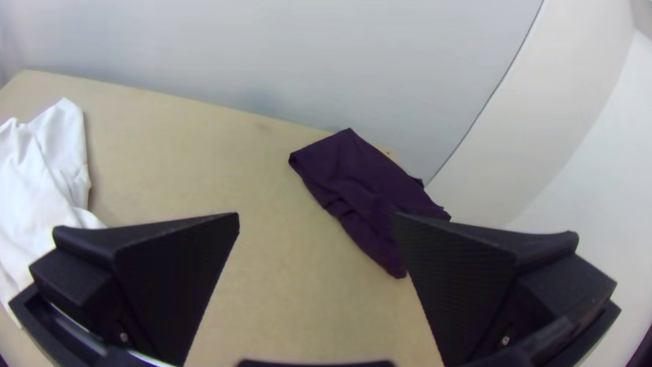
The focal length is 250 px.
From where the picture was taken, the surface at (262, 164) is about 413 mm away.
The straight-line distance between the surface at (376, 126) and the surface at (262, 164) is 352 mm.
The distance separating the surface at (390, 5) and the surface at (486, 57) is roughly 319 mm.
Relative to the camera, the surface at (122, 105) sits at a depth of 363 mm.
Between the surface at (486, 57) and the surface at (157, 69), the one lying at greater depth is the surface at (486, 57).
